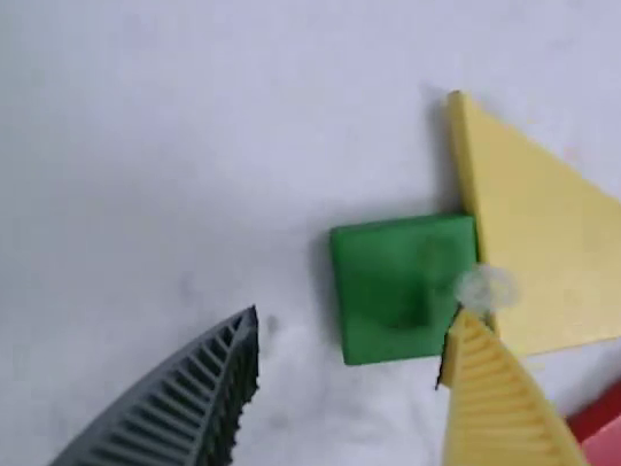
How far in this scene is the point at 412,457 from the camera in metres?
0.149

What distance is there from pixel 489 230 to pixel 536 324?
0.090ft

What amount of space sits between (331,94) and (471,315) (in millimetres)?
64

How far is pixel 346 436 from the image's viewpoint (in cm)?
14.7

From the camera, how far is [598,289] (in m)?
0.137

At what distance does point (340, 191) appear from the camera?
13.7 centimetres

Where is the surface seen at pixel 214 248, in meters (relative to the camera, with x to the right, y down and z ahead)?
(-0.026, 0.004, 0.138)

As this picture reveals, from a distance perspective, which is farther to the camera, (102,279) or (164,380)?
(102,279)

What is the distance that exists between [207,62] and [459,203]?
7.5 cm

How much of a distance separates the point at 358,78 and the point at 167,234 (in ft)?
0.212

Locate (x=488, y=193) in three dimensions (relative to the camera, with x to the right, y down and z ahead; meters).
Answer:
(0.045, -0.010, 0.133)

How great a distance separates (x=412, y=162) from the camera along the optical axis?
137mm

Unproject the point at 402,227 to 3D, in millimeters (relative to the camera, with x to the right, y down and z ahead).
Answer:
(23, -1, 130)

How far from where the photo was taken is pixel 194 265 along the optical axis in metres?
0.138

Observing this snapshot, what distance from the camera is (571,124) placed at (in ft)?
0.454

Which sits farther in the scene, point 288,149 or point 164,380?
point 288,149

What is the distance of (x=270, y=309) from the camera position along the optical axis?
0.141 metres

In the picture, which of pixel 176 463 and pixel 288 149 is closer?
pixel 176 463

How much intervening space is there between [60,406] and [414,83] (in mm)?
130

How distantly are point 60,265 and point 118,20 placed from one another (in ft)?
0.215

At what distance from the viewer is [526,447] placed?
0.087 metres
